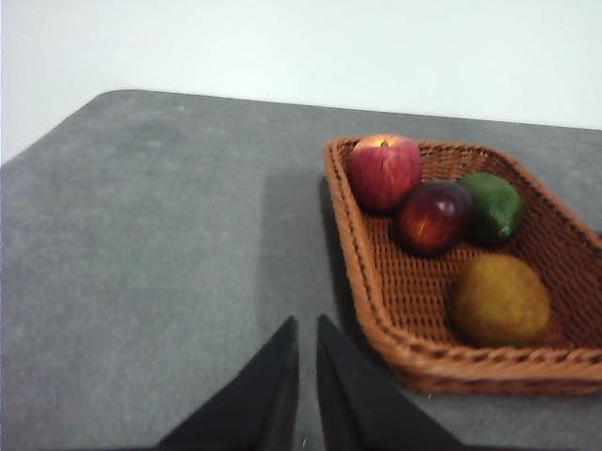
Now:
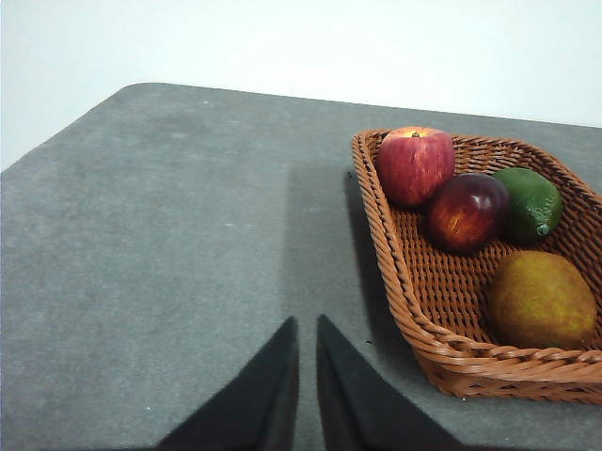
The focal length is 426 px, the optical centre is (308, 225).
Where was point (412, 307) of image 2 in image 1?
[376, 313]
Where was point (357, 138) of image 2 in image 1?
[329, 147]
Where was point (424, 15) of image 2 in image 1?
[395, 21]
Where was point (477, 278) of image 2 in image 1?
[443, 280]
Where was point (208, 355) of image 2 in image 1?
[185, 364]
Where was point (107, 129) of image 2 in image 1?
[82, 138]
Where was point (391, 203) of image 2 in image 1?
[363, 209]
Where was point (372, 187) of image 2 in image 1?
[343, 196]
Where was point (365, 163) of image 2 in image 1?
[336, 172]
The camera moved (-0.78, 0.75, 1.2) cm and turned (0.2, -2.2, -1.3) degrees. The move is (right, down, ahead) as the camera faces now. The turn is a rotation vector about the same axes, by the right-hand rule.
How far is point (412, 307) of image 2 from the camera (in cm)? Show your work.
In image 1: (376, 313)
Lens distortion: small
Without the rotation = (376, 313) rotated by (-0.2, 2.2, 1.3) degrees = (391, 317)
Disparity in x = 391 − 412 = -21 px
Pixels from centre = 391 − 308 = 83 px
Depth = (focal length × move right − pixels from centre × move ahead) ÷ disparity = (426 × (-0.78) − 83 × 1.2) ÷ (-21) = (-332.28 − 99.6) ÷ (-21) = -431.88 ÷ (-21) = 20.6 cm
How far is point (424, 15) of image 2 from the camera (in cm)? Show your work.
In image 1: (395, 21)
Lens distortion: small
Without the rotation = (395, 21) rotated by (-0.2, 2.2, 1.3) degrees = (417, 23)
Disparity in y = 23 − 15 = 8 px, too small to triangulate
Depth by eye ≈ 63.9 cm
